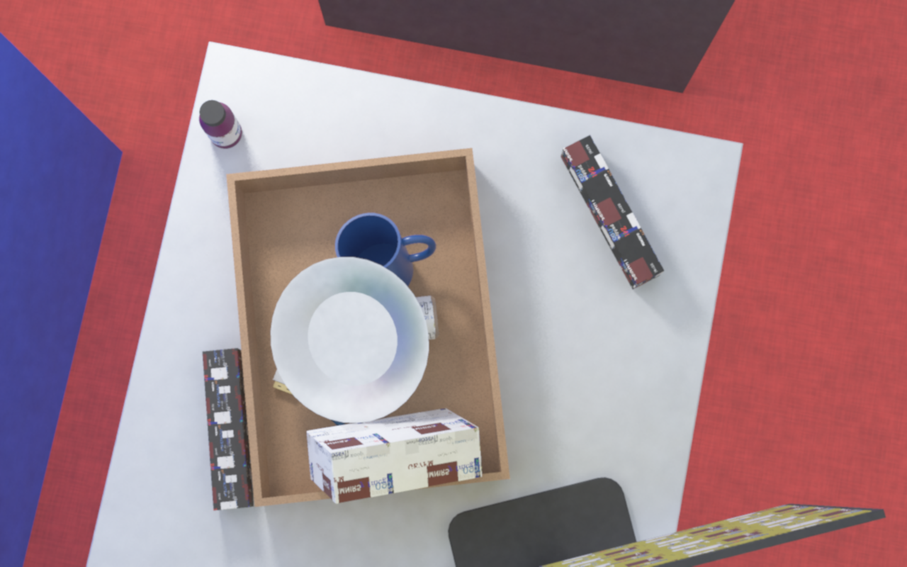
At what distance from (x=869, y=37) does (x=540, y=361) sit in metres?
1.345

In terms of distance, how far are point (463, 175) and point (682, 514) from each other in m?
1.079

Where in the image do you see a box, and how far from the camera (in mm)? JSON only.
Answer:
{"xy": [393, 454], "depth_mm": 1511}

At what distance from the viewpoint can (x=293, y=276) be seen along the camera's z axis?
168.5 cm

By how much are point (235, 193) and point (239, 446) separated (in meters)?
0.304

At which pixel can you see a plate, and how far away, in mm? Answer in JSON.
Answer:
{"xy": [349, 339], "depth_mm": 1601}

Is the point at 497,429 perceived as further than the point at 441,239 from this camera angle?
No

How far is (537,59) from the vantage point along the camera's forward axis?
2.614 m

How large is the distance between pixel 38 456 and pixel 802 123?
1.583 metres

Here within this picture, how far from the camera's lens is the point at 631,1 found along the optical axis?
87.57 inches

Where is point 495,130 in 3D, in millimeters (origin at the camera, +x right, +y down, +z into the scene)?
(54, -194, 1714)

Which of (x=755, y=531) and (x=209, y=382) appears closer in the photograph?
(x=755, y=531)

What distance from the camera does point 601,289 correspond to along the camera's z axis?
1.683 metres

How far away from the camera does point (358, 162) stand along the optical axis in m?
1.632

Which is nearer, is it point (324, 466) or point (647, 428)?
point (324, 466)

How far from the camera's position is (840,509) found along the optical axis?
1.323 meters

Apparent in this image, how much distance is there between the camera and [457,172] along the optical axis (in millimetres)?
1703

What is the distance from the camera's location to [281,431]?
1.656 m

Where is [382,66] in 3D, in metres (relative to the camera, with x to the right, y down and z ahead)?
(-0.139, -0.426, 2.651)
